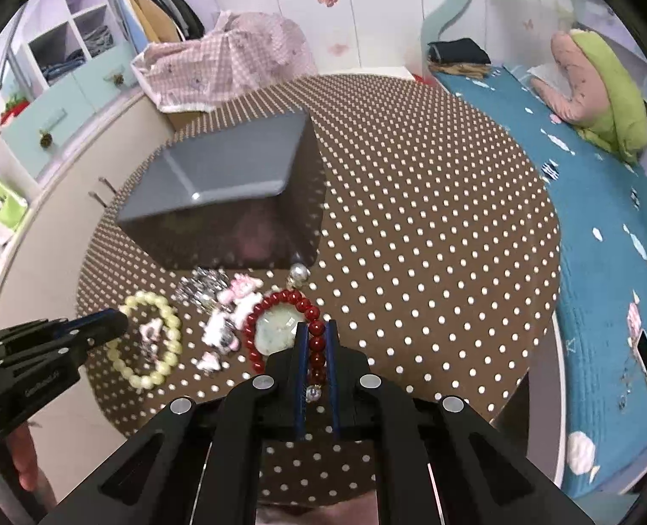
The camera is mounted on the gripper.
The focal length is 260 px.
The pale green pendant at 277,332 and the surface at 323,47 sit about 1.684 meters from each other.
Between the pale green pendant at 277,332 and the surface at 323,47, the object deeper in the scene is the surface at 323,47.
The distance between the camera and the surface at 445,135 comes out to 0.237 meters.
